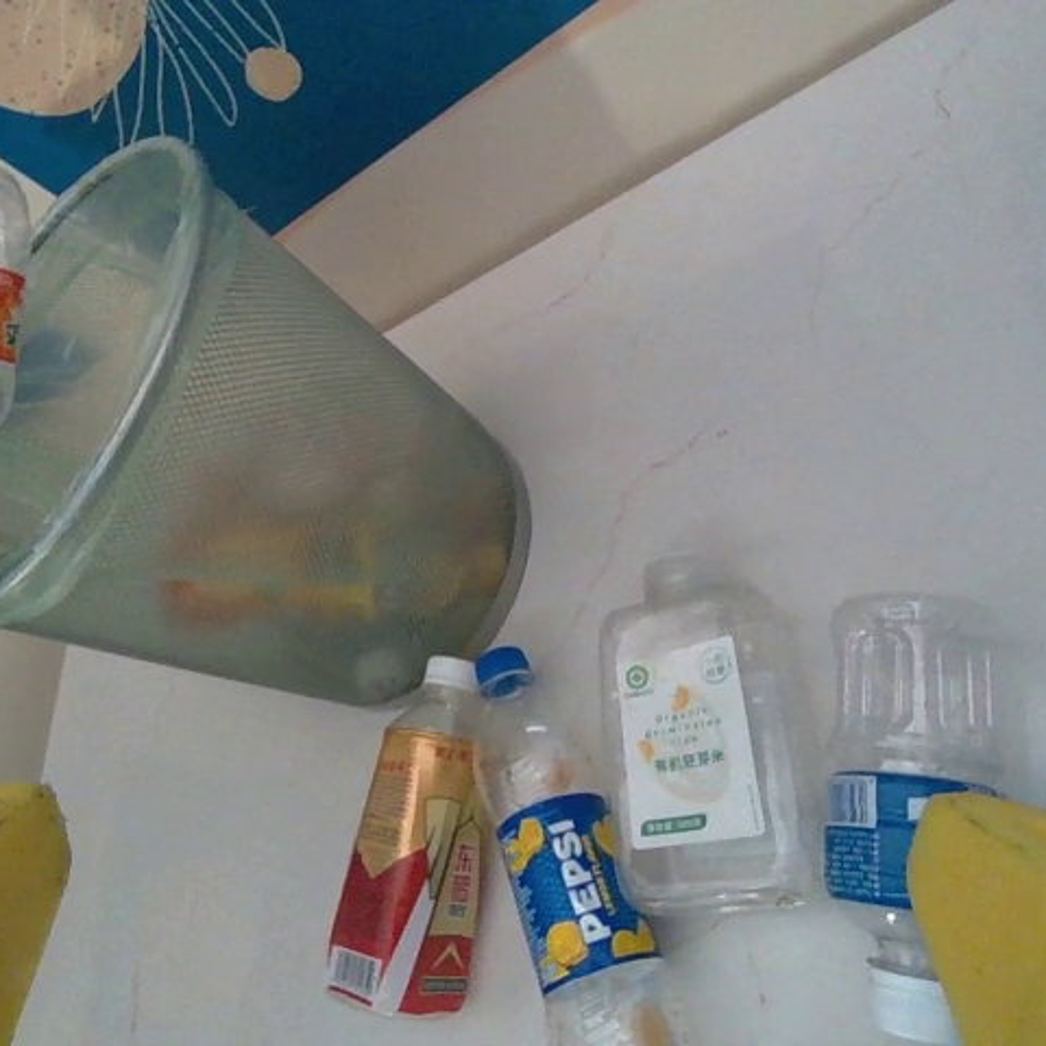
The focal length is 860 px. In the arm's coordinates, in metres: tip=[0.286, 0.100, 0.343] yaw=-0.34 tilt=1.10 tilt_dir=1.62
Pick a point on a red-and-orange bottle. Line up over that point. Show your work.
Red-and-orange bottle: pixel (415, 872)
Going straight down, the gripper lands at: (994, 944)
Offset right in the picture ≈ -0.244 m
Offset up in the picture ≈ 0.034 m
Picture right, in the arm's axes = (cos(yaw), sin(yaw)) = (cos(-0.34), sin(-0.34)) = (0.943, -0.333)
Picture up, in the arm's axes = (-sin(yaw), cos(yaw)) = (0.333, 0.943)
Move = offset right * picture right + offset up * picture up = -0.244 * (0.943, -0.333) + 0.034 * (0.333, 0.943) = (-0.219, 0.113) m
Goal = tip + move = (0.286, 0.100) + (-0.219, 0.113) = (0.067, 0.213) m
Distance to move = sqrt((-0.219)^2 + 0.113^2) = 0.246 m
Lined up before moving (within 0.02 m)? 0.246 >= 0.02, so no
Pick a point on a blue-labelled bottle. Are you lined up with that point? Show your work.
Blue-labelled bottle: pixel (894, 796)
Going straight down, the gripper lands at: (994, 944)
Offset right in the picture ≈ -0.012 m
Offset up in the picture ≈ 0.047 m
Picture right, in the arm's axes = (cos(yaw), sin(yaw)) = (cos(-0.34), sin(-0.34)) = (0.943, -0.333)
Picture up, in the arm's axes = (-sin(yaw), cos(yaw)) = (0.333, 0.943)
Move = offset right * picture right + offset up * picture up = -0.012 * (0.943, -0.333) + 0.047 * (0.333, 0.943) = (0.004, 0.048) m
Goal = tip + move = (0.286, 0.100) + (0.004, 0.048) = (0.290, 0.148) m
Distance to move = sqrt(0.004^2 + 0.048^2) = 0.048 m
Lined up (within 0.02 m)? 0.048 >= 0.02, so no
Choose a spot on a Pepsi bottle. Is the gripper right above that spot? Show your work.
Pepsi bottle: pixel (567, 894)
Going straight down, the gripper lands at: (994, 944)
Offset right in the picture ≈ -0.156 m
Offset up in the picture ≈ 0.020 m
Picture right, in the arm's axes = (cos(yaw), sin(yaw)) = (cos(-0.34), sin(-0.34)) = (0.943, -0.333)
Picture up, in the arm's axes = (-sin(yaw), cos(yaw)) = (0.333, 0.943)
Move = offset right * picture right + offset up * picture up = -0.156 * (0.943, -0.333) + 0.020 * (0.333, 0.943) = (-0.140, 0.071) m
Goal = tip + move = (0.286, 0.100) + (-0.140, 0.071) = (0.146, 0.171) m
Distance to move = sqrt((-0.140)^2 + 0.071^2) = 0.157 m
Lined up (within 0.02 m)? 0.157 >= 0.02, so no
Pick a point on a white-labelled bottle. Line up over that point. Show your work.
White-labelled bottle: pixel (698, 742)
Going straight down, the gripper lands at: (994, 944)
Offset right in the picture ≈ -0.090 m
Offset up in the picture ≈ 0.081 m
Picture right, in the arm's axes = (cos(yaw), sin(yaw)) = (cos(-0.34), sin(-0.34)) = (0.943, -0.333)
Picture up, in the arm's axes = (-sin(yaw), cos(yaw)) = (0.333, 0.943)
Move = offset right * picture right + offset up * picture up = -0.090 * (0.943, -0.333) + 0.081 * (0.333, 0.943) = (-0.058, 0.106) m
Goal = tip + move = (0.286, 0.100) + (-0.058, 0.106) = (0.228, 0.206) m
Distance to move = sqrt((-0.058)^2 + 0.106^2) = 0.121 m
Lined up before moving (within 0.02 m)? 0.121 >= 0.02, so no
